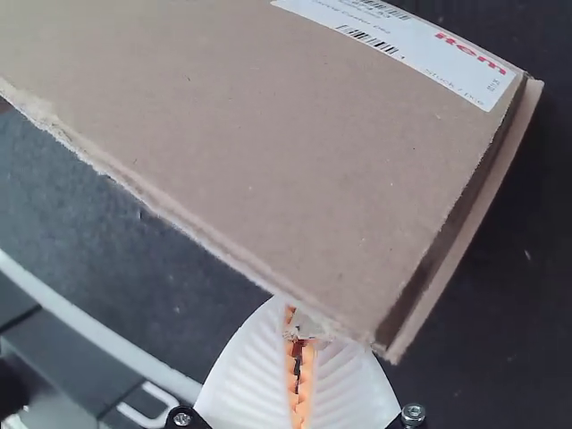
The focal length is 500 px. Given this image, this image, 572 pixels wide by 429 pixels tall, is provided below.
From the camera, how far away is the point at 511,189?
0.803ft

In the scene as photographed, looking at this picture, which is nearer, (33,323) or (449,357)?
(449,357)

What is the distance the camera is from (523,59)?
0.221 metres

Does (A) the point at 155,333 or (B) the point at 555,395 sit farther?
(A) the point at 155,333

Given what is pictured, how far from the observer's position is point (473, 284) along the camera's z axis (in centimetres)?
26.8

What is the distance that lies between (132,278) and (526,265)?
29.0 cm

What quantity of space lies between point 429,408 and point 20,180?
41.3 cm

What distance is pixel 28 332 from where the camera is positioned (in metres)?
0.420

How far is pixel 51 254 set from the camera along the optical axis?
417mm

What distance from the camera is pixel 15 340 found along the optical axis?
0.406 meters

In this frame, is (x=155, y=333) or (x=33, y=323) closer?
(x=155, y=333)

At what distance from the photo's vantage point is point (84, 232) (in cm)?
38.7

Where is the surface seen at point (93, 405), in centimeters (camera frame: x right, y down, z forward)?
(-17.6, 16.0, 37.5)

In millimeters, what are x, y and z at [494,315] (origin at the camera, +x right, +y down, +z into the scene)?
(120, 54, 267)

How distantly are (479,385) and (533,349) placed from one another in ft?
0.144

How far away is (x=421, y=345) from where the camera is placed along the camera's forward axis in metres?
0.292

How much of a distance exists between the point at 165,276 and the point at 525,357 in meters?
0.263
